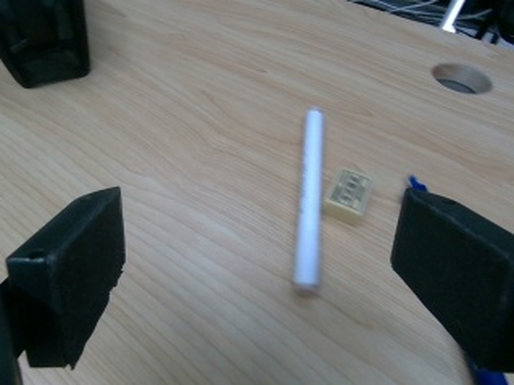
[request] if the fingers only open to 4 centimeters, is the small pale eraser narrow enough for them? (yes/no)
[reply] yes
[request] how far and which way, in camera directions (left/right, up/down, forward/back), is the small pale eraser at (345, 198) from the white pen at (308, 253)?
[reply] 2.7 centimeters to the right, 2.8 centimeters up, 2.1 centimeters forward
